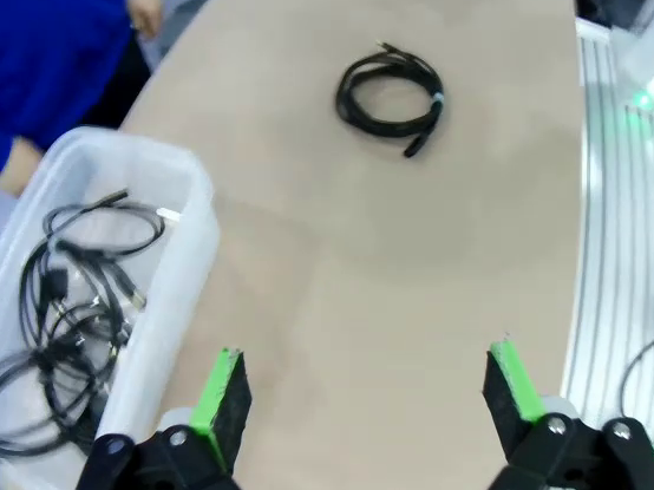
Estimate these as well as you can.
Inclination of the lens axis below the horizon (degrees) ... 68 deg
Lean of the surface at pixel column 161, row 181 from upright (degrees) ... 5 deg
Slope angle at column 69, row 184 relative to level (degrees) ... 85 deg
